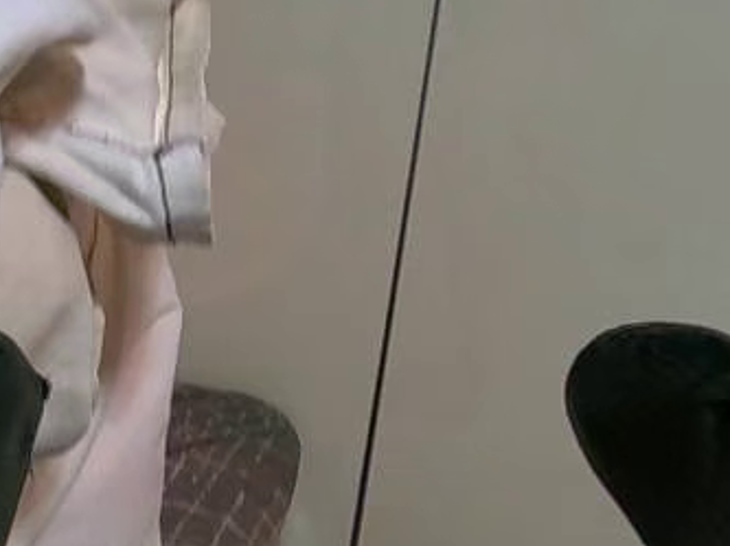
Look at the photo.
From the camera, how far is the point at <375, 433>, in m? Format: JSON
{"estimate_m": 0.593}
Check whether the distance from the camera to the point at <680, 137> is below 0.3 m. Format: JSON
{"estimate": false}
